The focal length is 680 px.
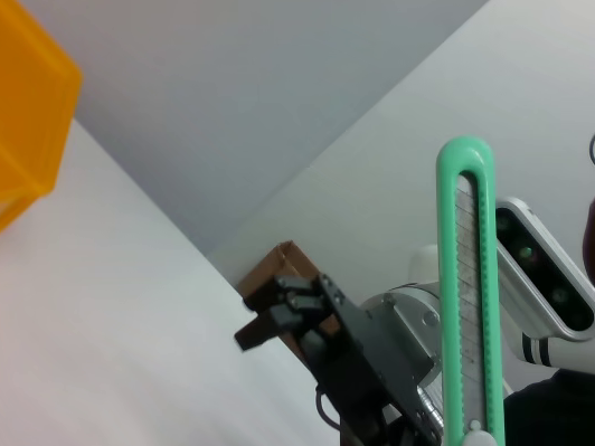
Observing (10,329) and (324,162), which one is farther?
(324,162)

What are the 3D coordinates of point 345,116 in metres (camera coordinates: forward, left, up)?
(0.811, -0.057, 0.127)

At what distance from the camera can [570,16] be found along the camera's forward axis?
92.74 inches

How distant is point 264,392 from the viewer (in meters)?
0.598

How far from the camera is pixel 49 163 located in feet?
1.243

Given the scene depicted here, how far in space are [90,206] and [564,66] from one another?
221.4cm

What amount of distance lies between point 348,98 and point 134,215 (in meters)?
0.301

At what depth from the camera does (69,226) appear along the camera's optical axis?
521mm

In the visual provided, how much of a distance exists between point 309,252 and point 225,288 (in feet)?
6.553

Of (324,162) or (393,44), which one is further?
(324,162)

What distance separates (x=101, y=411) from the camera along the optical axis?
39.2 cm

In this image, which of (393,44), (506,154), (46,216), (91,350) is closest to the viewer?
(91,350)

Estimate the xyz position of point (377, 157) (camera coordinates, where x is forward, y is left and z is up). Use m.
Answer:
(2.568, -0.302, 0.250)

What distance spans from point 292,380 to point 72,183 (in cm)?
28.0

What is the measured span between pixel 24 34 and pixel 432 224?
7.914 ft

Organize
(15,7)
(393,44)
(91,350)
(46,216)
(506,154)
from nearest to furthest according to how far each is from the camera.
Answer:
(15,7) < (91,350) < (46,216) < (393,44) < (506,154)

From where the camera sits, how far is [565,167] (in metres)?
2.557

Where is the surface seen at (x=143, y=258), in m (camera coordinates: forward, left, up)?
(0.589, 0.132, -0.031)

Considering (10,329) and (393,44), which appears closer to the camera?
(10,329)

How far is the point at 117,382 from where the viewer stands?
0.426m

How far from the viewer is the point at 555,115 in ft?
8.134

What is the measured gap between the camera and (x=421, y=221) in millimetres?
2676

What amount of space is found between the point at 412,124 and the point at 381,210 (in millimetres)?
367
